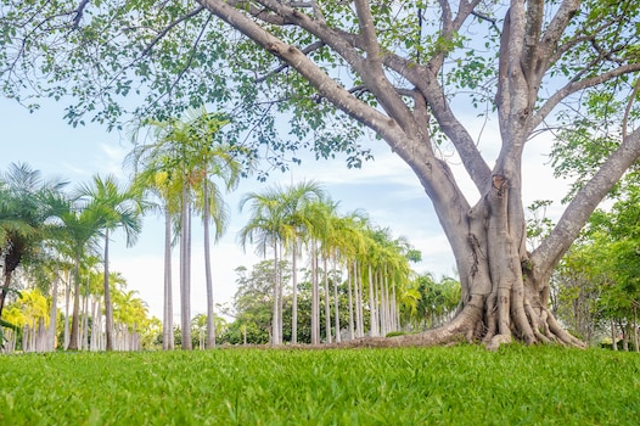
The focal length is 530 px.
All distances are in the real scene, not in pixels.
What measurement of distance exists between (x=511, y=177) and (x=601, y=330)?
133ft

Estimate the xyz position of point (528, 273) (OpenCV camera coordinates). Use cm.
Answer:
(357, 103, 919)

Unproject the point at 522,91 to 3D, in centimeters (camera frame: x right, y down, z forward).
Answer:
(338, -202, 897)

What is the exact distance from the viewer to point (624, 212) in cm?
1827

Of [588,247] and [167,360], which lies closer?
[167,360]

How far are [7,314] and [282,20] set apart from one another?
52578mm

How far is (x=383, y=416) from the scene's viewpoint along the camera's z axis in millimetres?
2596

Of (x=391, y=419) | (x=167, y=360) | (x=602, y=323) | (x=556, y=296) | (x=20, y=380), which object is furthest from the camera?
(x=602, y=323)

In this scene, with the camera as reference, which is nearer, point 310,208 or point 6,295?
point 6,295

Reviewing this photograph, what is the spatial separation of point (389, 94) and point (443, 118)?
50.6 inches

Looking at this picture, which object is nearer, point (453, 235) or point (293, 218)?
point (453, 235)

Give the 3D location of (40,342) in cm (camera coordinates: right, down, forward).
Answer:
(-3043, 1412, 5619)

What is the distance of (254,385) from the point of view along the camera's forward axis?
353 cm

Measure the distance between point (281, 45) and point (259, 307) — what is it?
53.9 metres

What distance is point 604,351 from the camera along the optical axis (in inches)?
339

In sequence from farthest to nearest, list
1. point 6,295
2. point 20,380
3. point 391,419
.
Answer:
point 6,295 → point 20,380 → point 391,419

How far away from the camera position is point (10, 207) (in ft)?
70.2

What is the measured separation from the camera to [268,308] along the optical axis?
6051cm

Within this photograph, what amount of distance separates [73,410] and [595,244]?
111ft

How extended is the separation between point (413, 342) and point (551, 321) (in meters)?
2.40

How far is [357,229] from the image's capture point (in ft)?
128

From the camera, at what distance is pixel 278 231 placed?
32.3 meters

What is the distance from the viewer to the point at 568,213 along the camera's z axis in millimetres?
9008
